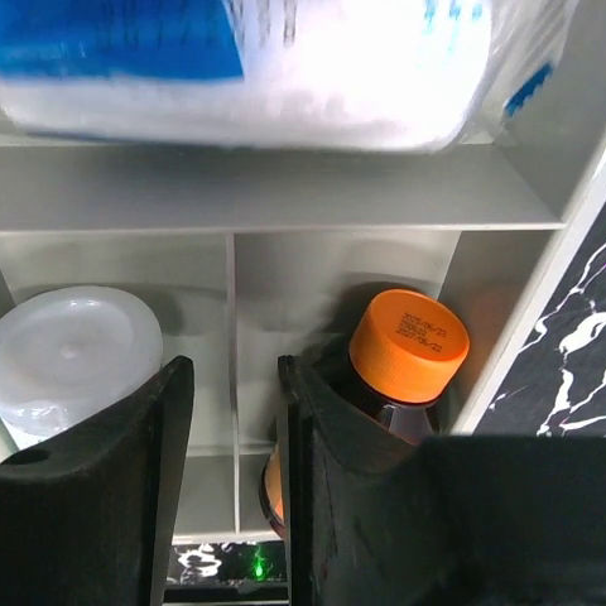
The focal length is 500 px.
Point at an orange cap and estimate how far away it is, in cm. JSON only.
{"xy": [409, 344], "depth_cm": 13.0}
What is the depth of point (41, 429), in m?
0.123
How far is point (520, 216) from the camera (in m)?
0.104
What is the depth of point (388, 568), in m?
0.051
